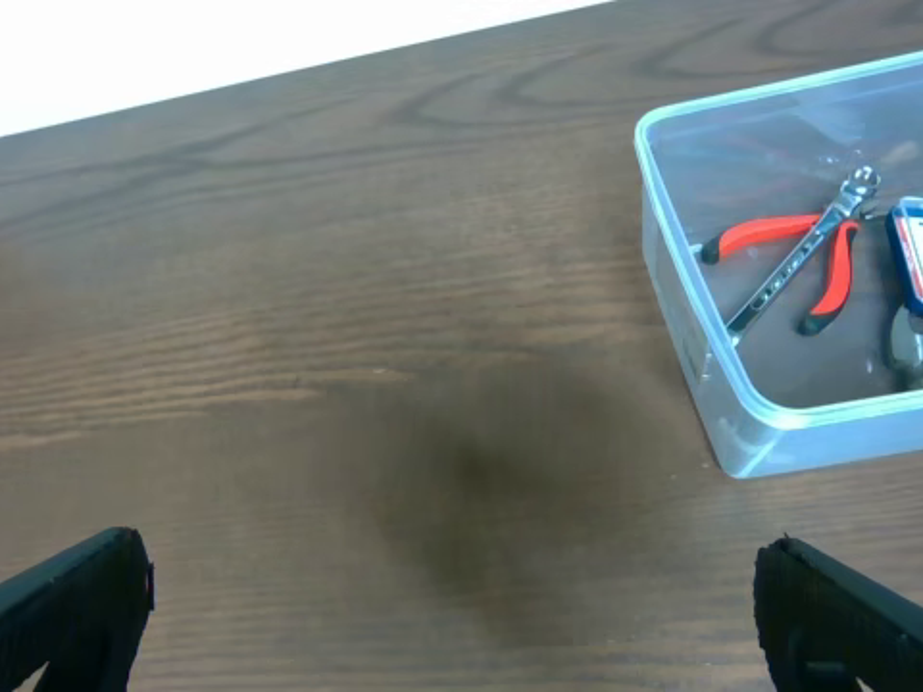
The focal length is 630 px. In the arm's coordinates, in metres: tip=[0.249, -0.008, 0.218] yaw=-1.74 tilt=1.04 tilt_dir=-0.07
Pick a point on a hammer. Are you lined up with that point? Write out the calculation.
Hammer: pixel (918, 348)
Going straight down, the gripper lands at: (532, 687)
Error right in the picture ≈ 0.212 m
Error up in the picture ≈ 0.153 m
Picture right, in the arm's axes = (cos(yaw), sin(yaw)) = (cos(-1.74), sin(-1.74)) = (-0.168, -0.986)
Picture up, in the arm's axes = (-sin(yaw), cos(yaw)) = (0.986, -0.168)
Move = error right × picture right + error up × picture up = 0.212 × (-0.168, -0.986) + 0.153 × (0.986, -0.168) = (0.115, -0.235) m
Target = tip + move = (0.249, -0.008) + (0.115, -0.235) = (0.364, -0.243) m
Distance to move = √(0.115² + (-0.235)²) = 0.262 m
Lined up (within 0.02 m)? 0.262 ≥ 0.02, so no
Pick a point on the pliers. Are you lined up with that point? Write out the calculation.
Pliers: pixel (772, 229)
Going straight down, the gripper lands at: (532, 687)
Error right in the picture ≈ 0.162 m
Error up in the picture ≈ 0.245 m
Picture right, in the arm's axes = (cos(yaw), sin(yaw)) = (cos(-1.74), sin(-1.74)) = (-0.168, -0.986)
Picture up, in the arm's axes = (-sin(yaw), cos(yaw)) = (0.986, -0.168)
Move = error right × picture right + error up × picture up = 0.162 × (-0.168, -0.986) + 0.245 × (0.986, -0.168) = (0.214, -0.201) m
Target = tip + move = (0.249, -0.008) + (0.214, -0.201) = (0.463, -0.209) m
Distance to move = √(0.214² + (-0.201)²) = 0.294 m
Lined up (within 0.02 m)? 0.294 ≥ 0.02, so no
